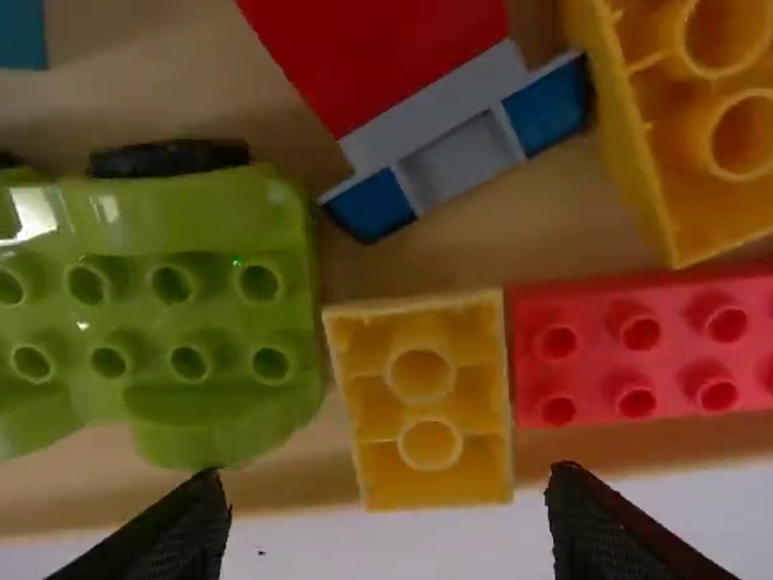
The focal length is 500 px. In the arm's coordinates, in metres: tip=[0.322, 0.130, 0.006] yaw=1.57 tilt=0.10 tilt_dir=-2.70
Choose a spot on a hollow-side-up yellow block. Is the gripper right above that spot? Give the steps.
Hollow-side-up yellow block: at (428, 409)
Spot straight below the gripper: (391, 457)
Gap right in the picture ≈ 0.008 m
Gap up in the picture ≈ 0.013 m
Picture right, in the arm's axes = (cos(yaw), sin(yaw)) = (cos(1.57), sin(1.57)) = (0.001, 1.000)
Picture up, in the arm's axes = (-sin(yaw), cos(yaw)) = (-1.000, 0.001)
Move = gap right × picture right + gap up × picture up = 0.008 × (0.001, 1.000) + 0.013 × (-1.000, 0.001) = (-0.013, 0.008) m
New position = tip + move = (0.322, 0.130) + (-0.013, 0.008) = (0.309, 0.138) m
Length of the move = √((-0.013)² + 0.008²) = 0.015 m
Lined up (within 0.02 m)? 0.015 < 0.02, so yes
